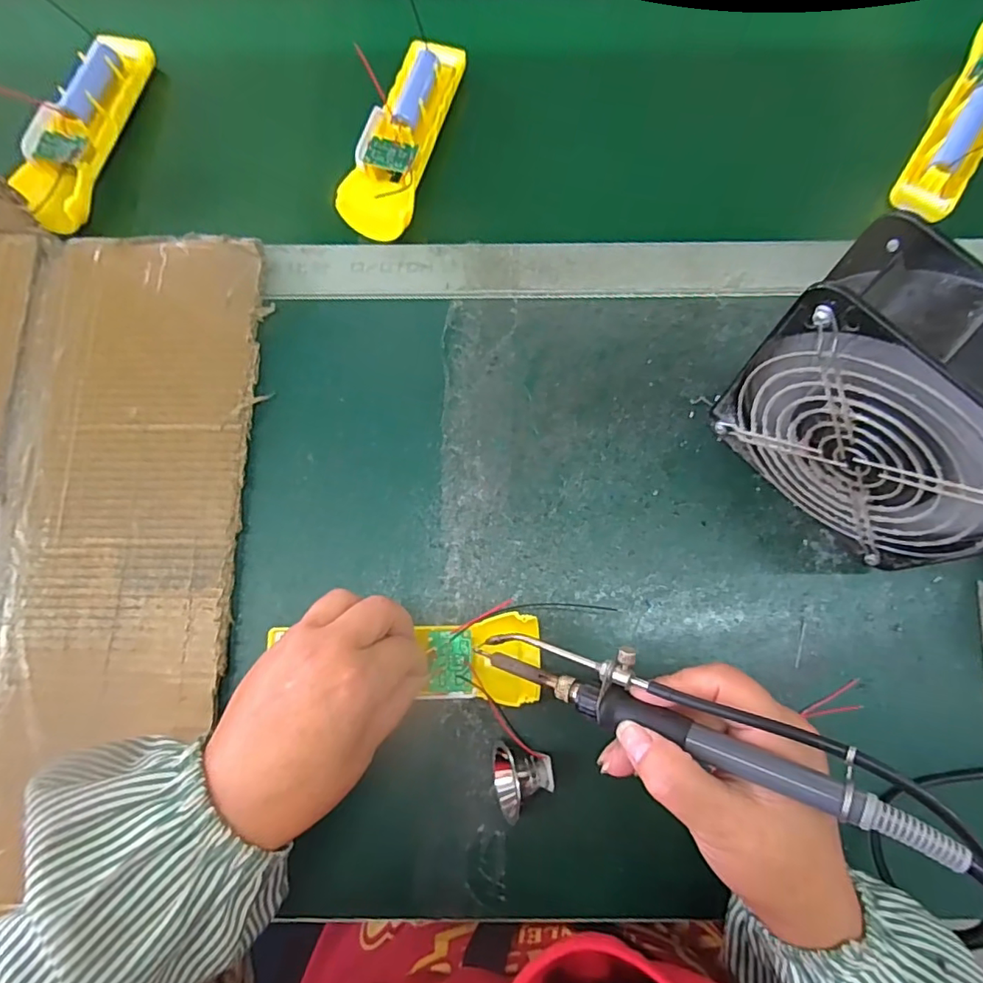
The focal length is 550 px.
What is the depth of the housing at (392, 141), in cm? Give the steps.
Edges: (434, 42), (364, 239)
Physical size ~ 15.1 cm
Size in pixels = sqrt((434 - 364)**2 + (239 - 42)**2) = 209 px
Distance = focal length * physical size / size in pixels = 550 * 15.1 / 209 = 39.7 cm
